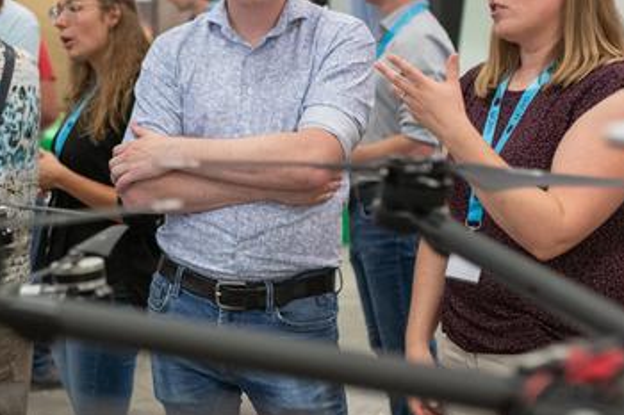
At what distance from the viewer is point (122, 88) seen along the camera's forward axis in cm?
358

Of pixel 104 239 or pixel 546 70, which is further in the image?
pixel 546 70

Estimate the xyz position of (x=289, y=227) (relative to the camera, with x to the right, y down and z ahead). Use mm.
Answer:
(-39, 34, 2471)

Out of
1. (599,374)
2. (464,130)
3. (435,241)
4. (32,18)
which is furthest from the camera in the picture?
(32,18)

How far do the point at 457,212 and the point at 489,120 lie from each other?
0.17 metres

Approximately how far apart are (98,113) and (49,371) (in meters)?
2.25

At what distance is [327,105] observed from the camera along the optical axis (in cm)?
246

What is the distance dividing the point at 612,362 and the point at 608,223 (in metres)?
1.20

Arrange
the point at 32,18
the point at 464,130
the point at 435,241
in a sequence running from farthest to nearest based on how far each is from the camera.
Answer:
the point at 32,18 → the point at 464,130 → the point at 435,241

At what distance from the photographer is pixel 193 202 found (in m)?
2.39

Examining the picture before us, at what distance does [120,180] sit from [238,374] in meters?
0.41

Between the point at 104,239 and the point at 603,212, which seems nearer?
the point at 104,239

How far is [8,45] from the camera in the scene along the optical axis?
9.46 feet

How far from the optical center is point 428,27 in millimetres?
4118

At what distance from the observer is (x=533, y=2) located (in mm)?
2341

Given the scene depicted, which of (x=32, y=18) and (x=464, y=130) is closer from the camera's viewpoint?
(x=464, y=130)

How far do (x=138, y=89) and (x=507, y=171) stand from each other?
1111 mm

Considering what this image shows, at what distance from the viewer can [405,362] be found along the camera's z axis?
1.18m

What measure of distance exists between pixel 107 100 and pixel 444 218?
6.49 feet

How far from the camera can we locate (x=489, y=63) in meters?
2.50

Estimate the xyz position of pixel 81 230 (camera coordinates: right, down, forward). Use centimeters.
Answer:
(-58, 6, 354)

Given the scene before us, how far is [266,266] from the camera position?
2.46 m

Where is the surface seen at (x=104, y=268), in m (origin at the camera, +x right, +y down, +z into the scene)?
(-0.26, 0.08, 1.80)
